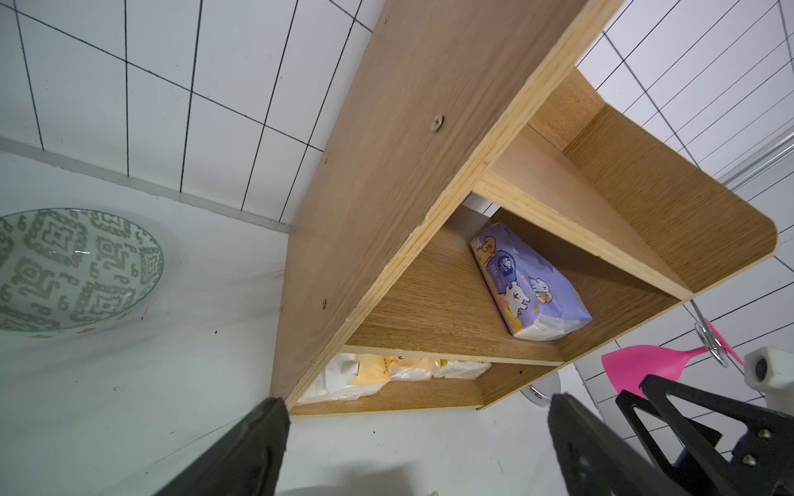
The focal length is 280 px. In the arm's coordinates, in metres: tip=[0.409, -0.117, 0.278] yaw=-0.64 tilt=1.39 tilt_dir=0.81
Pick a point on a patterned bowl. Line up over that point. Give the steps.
Patterned bowl: at (81, 261)
Spot straight below the gripper: below the image
Error right in the image ≈ -0.221 m
Error up in the image ≈ 0.157 m
Image right, in the arm's axes = (cos(yaw), sin(yaw)) = (cos(-0.64), sin(-0.64)) = (0.802, -0.597)
Image up, in the arm's axes = (-sin(yaw), cos(yaw)) = (0.597, 0.802)
Move = error right × image right + error up × image up = -0.221 × (0.802, -0.597) + 0.157 × (0.597, 0.802) = (-0.084, 0.258) m
Goal = tip + move = (0.409, -0.117) + (-0.084, 0.258) = (0.325, 0.141) m
Length of the move = √((-0.084)² + 0.258²) = 0.271 m
Lined up already (within 0.02 m)? 0.271 ≥ 0.02, so no
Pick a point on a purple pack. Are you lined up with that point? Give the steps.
Purple pack: at (539, 300)
Spot straight below the gripper: below the image
Error right in the image ≈ 0.194 m
Error up in the image ≈ 0.163 m
Image right, in the arm's axes = (cos(yaw), sin(yaw)) = (cos(-0.64), sin(-0.64)) = (0.802, -0.597)
Image up, in the arm's axes = (-sin(yaw), cos(yaw)) = (0.597, 0.802)
Move = error right × image right + error up × image up = 0.194 × (0.802, -0.597) + 0.163 × (0.597, 0.802) = (0.253, 0.015) m
Goal = tip + move = (0.409, -0.117) + (0.253, 0.015) = (0.662, -0.102) m
Length of the move = √(0.253² + 0.015²) = 0.253 m
Lined up (within 0.02 m)? 0.253 ≥ 0.02, so no
